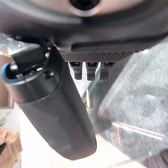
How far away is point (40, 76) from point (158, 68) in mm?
629

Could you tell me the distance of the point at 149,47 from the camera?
0.063 metres

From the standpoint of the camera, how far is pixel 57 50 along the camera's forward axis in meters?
0.068

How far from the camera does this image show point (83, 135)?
0.412ft

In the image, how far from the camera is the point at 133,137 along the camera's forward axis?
1.851 feet

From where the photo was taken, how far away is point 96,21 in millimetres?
49

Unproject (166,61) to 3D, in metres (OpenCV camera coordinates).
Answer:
(0.404, -0.109, 0.530)

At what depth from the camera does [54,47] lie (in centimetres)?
6.9

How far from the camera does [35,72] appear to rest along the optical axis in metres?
0.072

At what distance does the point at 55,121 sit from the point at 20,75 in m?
0.052

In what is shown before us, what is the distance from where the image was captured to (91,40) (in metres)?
0.056

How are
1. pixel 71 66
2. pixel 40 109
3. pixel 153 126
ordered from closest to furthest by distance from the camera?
pixel 40 109
pixel 71 66
pixel 153 126

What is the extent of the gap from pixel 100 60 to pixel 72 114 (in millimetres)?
60

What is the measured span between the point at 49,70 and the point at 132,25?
5.6cm

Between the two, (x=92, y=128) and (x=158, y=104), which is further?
(x=158, y=104)

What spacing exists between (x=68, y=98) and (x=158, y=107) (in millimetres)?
584

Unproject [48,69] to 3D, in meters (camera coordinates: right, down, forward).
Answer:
(-0.025, -0.010, 0.074)

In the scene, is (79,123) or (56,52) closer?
(56,52)

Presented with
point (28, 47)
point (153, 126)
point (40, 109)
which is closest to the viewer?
point (28, 47)

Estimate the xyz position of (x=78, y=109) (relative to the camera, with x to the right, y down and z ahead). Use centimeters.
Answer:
(-0.6, 2.7, 11.2)

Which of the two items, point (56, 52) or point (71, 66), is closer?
point (56, 52)

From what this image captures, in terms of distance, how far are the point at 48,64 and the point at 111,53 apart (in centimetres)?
4.3

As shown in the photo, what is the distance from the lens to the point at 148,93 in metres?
0.558
